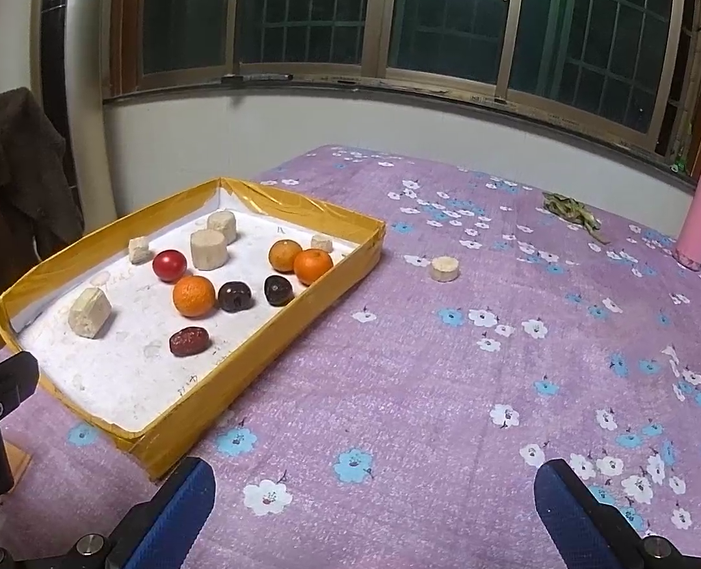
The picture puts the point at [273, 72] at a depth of 151.9 centimetres.
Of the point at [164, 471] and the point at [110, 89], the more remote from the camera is the point at [110, 89].
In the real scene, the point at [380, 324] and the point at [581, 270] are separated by 29.5 centimetres, point to point.
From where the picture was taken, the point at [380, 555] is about 16.0 centimetres away.
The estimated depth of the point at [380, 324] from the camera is 31.9 centimetres.
